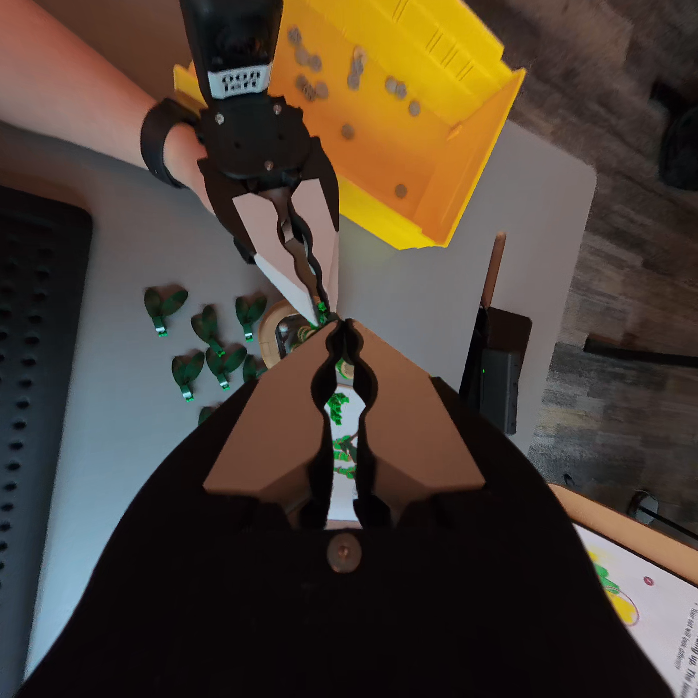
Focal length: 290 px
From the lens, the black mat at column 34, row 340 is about 11.2 inches away.
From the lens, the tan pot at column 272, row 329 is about 12.6 inches away.
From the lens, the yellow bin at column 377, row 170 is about 15.1 inches away.
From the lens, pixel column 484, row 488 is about 2.5 inches away.
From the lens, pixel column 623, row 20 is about 53.3 inches away.
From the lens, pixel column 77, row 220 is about 11.3 inches away.
